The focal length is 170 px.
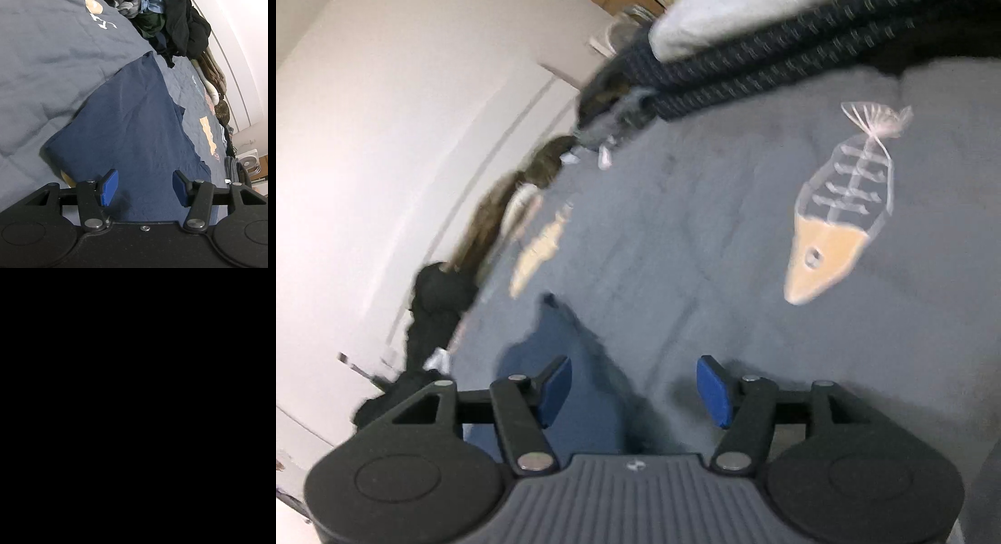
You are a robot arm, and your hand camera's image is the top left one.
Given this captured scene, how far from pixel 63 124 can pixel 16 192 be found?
87 millimetres

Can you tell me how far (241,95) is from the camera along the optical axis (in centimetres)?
154.8

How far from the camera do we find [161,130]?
30.3 cm

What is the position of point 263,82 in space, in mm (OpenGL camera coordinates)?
(1363, 545, -1415)

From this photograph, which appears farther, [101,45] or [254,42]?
[254,42]

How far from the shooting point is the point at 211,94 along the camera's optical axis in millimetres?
1349

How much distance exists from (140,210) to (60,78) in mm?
186

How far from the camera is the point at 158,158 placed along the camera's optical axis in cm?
27.4

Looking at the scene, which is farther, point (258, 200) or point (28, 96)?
point (28, 96)

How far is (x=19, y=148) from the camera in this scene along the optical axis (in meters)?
0.123

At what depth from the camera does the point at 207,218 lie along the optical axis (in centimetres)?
6.1

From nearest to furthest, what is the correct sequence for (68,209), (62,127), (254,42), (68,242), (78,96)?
(68,242) → (68,209) → (62,127) → (78,96) → (254,42)

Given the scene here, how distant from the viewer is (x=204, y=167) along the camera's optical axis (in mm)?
480

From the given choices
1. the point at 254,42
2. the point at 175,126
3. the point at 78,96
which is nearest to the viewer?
the point at 78,96

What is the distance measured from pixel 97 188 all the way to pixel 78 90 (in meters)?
0.138

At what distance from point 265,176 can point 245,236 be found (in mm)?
2284

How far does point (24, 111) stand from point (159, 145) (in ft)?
0.694

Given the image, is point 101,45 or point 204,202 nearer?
point 204,202

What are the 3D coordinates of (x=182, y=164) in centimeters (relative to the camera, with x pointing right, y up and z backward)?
(9.9, -6.3, -34.9)

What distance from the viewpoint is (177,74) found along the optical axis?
2.187ft

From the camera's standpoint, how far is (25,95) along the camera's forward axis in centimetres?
13.9

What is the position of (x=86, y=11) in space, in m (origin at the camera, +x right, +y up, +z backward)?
(-0.097, 0.235, -0.269)

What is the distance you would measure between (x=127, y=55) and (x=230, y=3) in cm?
159.9
